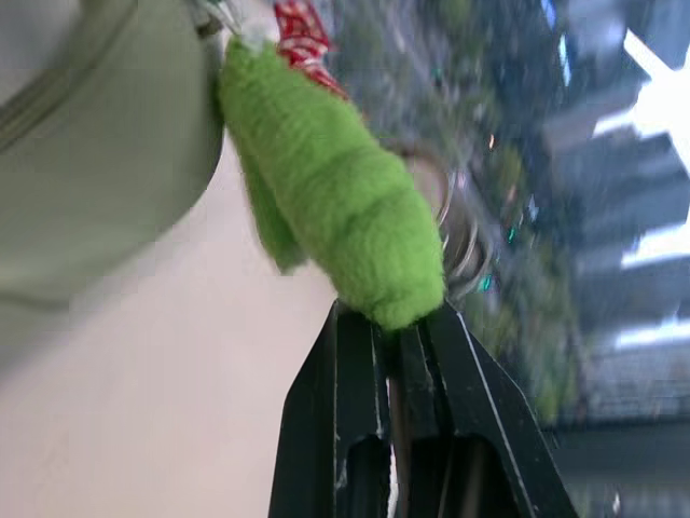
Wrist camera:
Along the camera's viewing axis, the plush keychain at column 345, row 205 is 2.9in out.
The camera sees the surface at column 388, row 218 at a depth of 2.8in.
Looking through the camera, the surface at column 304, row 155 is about 3.2in away.
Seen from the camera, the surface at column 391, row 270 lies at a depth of 2.7in.
